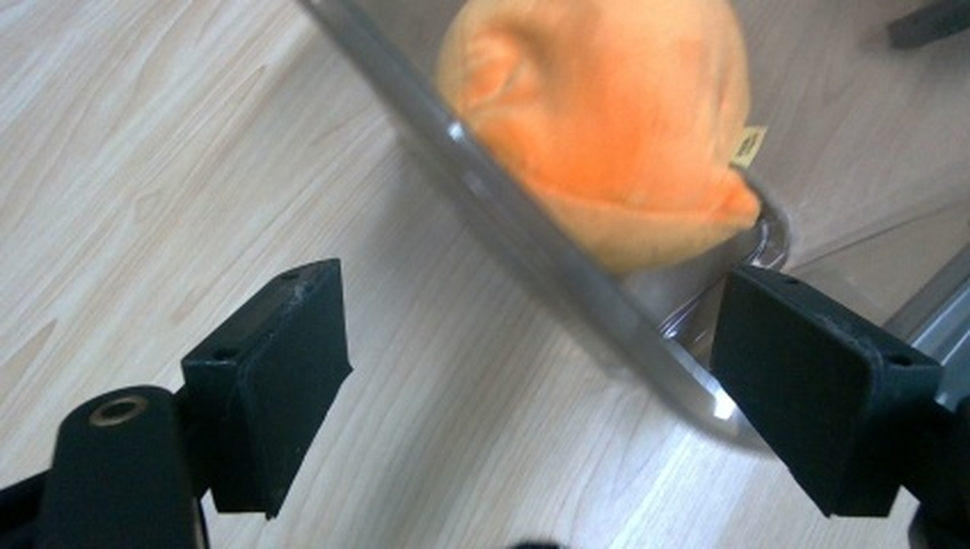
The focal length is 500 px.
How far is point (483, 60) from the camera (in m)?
0.175
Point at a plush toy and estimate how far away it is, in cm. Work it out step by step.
Position in the image: (593, 85)
Edges: (476, 136), (740, 136)
Size in pixels = 740 − 476 = 264 px
Real size ≈ 8.9 cm
Depth = focal length × real size / size in pixels = 500 × 8.9 / 264 = 16.9 cm
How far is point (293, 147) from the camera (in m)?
0.274
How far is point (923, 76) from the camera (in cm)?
26.9
